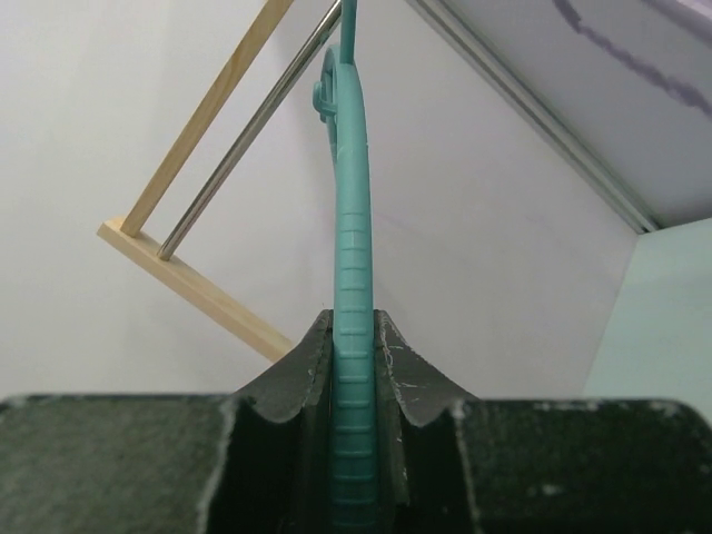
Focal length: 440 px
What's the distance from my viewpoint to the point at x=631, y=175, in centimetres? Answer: 69.5
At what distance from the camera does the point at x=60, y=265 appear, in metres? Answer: 0.428
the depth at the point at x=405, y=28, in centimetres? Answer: 62.6
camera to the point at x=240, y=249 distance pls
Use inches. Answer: 19.1
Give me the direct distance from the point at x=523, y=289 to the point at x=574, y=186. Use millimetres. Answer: 216
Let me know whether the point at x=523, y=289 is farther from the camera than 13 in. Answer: Yes.
